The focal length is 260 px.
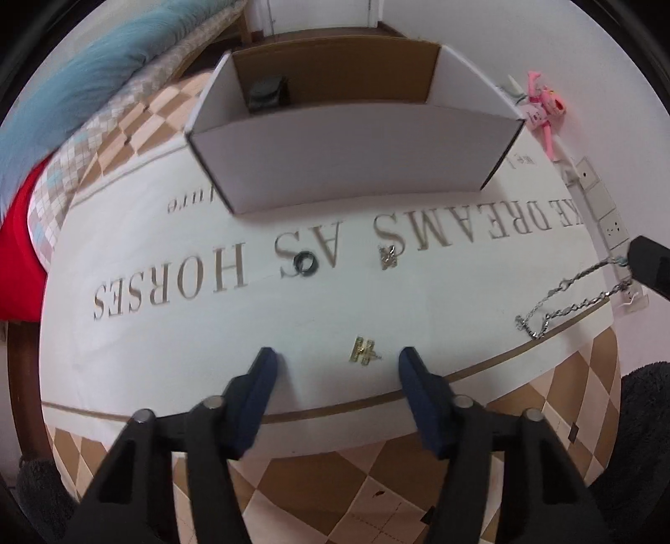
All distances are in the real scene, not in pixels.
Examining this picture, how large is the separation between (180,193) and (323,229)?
0.12 meters

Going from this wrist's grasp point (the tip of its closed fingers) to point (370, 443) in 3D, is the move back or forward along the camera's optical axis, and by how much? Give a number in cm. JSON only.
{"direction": "back", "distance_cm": 2.0}

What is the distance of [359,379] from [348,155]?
4.48 inches

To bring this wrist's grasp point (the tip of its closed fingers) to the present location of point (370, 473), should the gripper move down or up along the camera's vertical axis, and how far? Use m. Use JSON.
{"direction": "down", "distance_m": 0.062}

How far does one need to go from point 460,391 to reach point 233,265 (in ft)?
0.48

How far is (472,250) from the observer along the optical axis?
0.14m

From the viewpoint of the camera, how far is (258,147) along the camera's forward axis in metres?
0.10

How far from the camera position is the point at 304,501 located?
99 mm

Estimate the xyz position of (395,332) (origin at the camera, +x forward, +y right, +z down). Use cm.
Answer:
(12.9, 3.1, 2.5)

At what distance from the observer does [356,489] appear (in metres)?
0.10

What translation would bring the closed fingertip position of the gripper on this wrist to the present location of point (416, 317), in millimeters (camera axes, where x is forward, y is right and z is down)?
(1, 42, -17)

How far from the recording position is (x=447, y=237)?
0.15 metres

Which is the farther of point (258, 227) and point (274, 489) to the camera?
point (258, 227)

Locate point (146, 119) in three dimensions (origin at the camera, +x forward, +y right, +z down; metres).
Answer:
(0.213, -0.250, -0.218)

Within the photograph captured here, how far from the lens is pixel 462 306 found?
0.13 metres

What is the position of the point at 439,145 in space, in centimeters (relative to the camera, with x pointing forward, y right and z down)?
(11.6, 5.5, -7.5)

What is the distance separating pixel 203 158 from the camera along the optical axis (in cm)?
10.2

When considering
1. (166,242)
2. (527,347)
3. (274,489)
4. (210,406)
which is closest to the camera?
(210,406)

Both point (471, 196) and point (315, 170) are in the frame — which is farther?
point (471, 196)

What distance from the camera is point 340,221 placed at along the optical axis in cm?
15.0

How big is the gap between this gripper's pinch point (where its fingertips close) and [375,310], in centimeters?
3.0

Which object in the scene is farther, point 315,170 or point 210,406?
point 315,170

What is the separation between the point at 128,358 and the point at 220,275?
3.54 inches

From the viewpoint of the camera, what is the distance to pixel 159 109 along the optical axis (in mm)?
217

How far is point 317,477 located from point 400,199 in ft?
0.56

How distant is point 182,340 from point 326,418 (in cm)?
9.2

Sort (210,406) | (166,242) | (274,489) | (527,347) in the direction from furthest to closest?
(166,242)
(527,347)
(274,489)
(210,406)
